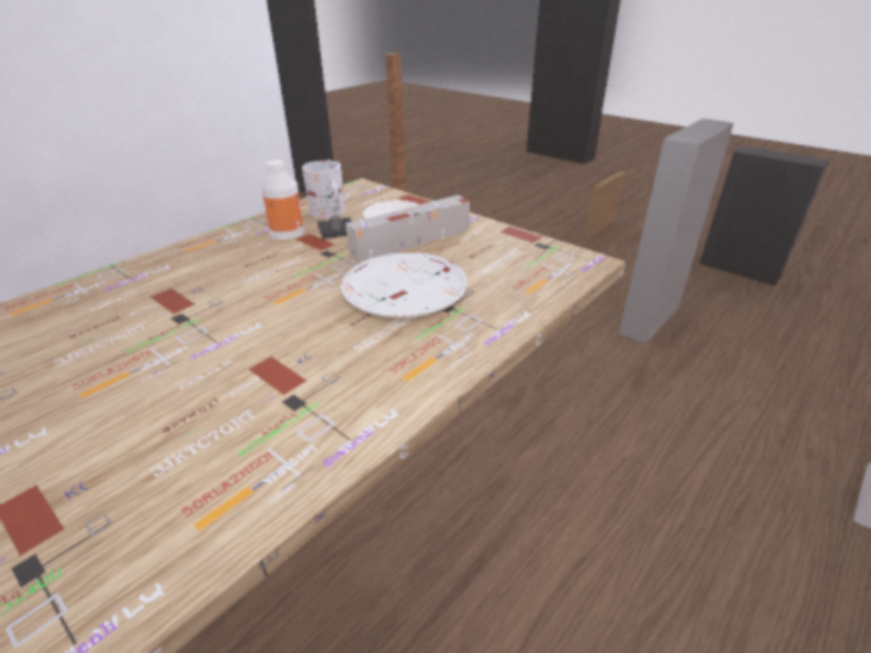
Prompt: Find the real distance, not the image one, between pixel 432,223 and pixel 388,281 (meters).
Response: 0.18 metres

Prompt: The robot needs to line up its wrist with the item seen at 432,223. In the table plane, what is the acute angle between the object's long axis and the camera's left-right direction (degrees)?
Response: 33°

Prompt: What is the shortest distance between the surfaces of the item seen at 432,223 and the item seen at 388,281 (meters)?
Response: 0.03 metres

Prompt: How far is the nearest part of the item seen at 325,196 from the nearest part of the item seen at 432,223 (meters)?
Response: 0.15 metres

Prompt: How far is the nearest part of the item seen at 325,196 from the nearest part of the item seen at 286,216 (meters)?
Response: 0.05 metres

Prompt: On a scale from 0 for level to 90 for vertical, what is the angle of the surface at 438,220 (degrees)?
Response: 89°

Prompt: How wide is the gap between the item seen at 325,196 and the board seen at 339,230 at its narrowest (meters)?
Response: 0.02 metres

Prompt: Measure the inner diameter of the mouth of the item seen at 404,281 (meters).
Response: 0.19 metres

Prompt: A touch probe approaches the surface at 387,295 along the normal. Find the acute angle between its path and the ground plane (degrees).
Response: 90°

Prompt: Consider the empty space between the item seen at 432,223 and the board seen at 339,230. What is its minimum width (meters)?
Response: 0.07 metres

